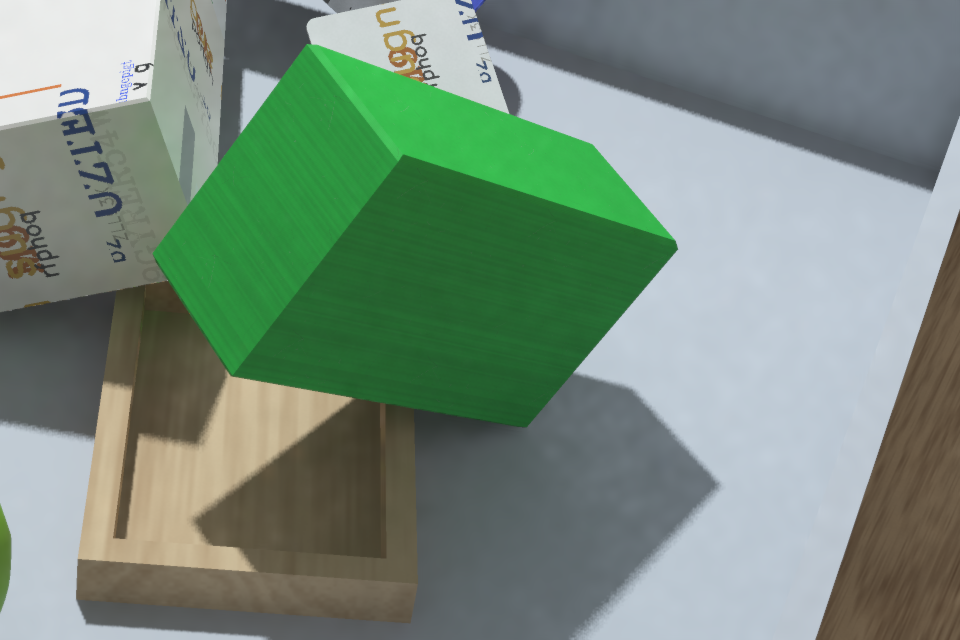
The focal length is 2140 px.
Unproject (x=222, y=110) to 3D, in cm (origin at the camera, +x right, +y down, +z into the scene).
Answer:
(-8.4, -6.8, 69.8)

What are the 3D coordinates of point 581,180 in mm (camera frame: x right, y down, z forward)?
(27, -37, 564)

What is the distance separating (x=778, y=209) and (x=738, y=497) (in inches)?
5.57

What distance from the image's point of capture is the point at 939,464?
0.62 metres

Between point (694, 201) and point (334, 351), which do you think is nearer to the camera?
point (334, 351)

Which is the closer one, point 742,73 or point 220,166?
point 220,166

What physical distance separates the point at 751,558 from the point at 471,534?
7.6cm

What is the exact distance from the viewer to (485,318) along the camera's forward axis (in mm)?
551

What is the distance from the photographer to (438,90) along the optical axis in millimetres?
545

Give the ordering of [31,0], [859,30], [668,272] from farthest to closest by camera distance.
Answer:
[859,30]
[668,272]
[31,0]

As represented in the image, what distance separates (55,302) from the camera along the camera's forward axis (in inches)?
24.11

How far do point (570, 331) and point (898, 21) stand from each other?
0.20 m

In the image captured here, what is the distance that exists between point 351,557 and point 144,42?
149mm

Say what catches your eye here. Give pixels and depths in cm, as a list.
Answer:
- block (408, 246): 51.2 cm

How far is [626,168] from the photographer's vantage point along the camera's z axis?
70.7 centimetres

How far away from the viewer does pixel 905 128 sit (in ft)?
2.39

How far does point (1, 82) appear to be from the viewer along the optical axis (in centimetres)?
56.8

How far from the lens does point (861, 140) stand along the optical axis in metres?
0.74
